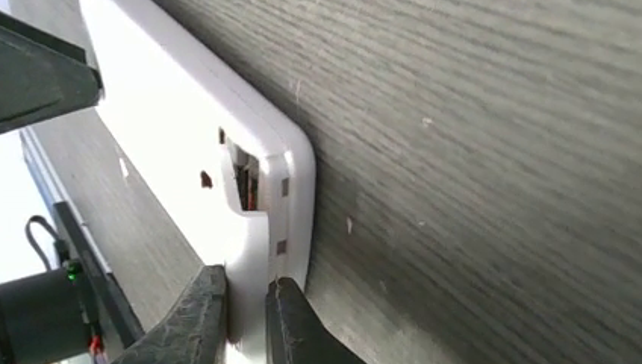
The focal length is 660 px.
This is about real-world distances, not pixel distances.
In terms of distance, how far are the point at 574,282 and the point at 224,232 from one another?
0.080 metres

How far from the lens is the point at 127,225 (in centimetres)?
33.4

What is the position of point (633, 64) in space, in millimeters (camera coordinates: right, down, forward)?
(36, -14, 80)

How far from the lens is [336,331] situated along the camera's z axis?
0.517ft

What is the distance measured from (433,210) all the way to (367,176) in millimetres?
20

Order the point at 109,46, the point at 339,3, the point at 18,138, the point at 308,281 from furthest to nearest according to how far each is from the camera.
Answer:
1. the point at 18,138
2. the point at 109,46
3. the point at 308,281
4. the point at 339,3

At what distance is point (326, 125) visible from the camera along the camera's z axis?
0.142 metres

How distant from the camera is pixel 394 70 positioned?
0.388ft

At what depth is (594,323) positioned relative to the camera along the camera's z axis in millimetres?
92

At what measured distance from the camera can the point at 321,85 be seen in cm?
14.0

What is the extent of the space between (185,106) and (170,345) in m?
0.085

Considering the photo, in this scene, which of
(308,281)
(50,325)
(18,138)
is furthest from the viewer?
(18,138)

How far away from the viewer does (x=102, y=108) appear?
24.0cm

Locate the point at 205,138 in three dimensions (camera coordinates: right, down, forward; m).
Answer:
(-0.029, -0.011, 0.163)

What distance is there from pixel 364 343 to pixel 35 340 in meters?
0.328

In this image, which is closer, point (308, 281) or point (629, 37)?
point (629, 37)

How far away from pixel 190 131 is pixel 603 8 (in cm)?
11.1

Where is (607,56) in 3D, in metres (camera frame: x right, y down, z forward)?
(0.034, -0.015, 0.083)

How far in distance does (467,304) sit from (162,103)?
107 mm

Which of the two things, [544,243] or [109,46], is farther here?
[109,46]

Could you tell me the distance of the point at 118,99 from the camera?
0.720ft

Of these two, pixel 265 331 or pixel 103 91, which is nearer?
pixel 265 331

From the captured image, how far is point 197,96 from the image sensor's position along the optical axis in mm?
160
